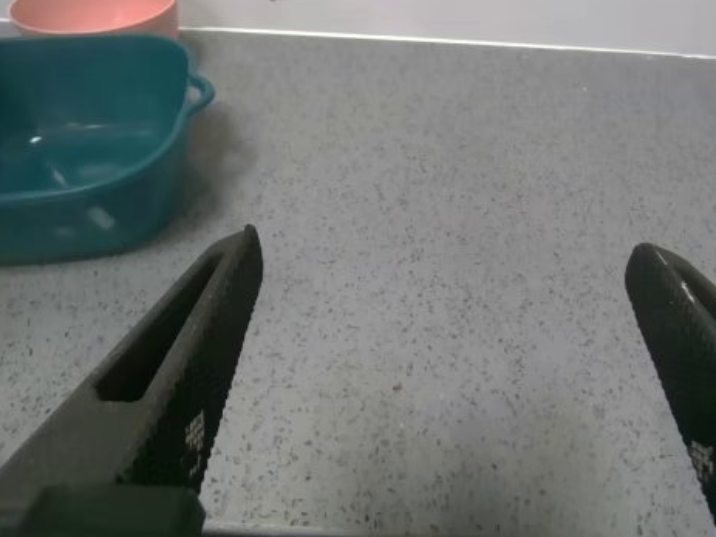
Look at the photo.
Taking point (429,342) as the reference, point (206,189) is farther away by 10.9cm.
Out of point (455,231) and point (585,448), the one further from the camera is point (455,231).
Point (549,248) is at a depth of 35.8cm.
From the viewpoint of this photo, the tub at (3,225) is 31.6cm away.
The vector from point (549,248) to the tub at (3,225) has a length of 35.4cm.
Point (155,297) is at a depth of 33.9cm.
